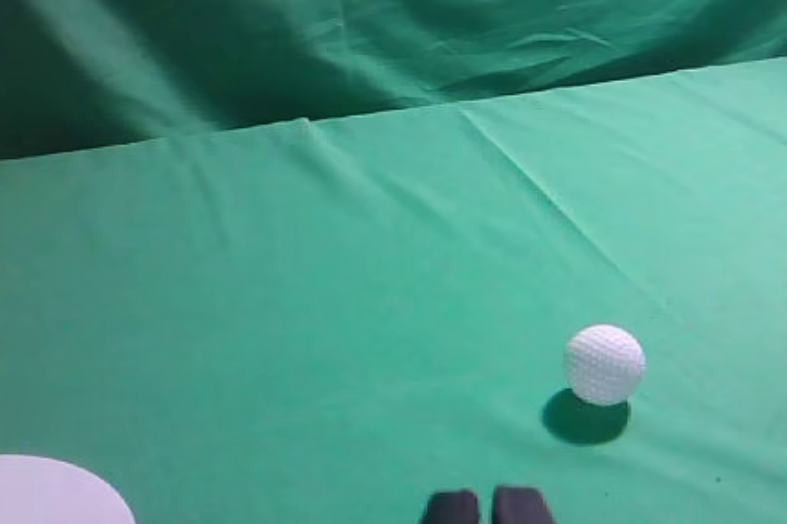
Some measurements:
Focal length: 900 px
<question>Is the ball at (606, 356) small enough across to fit a 5 cm opening?</question>
<answer>Yes</answer>
<question>If I'm looking through this camera, how far away is the ball at (606, 356)? Tell me briefly.</question>
<answer>43.8 cm.</answer>
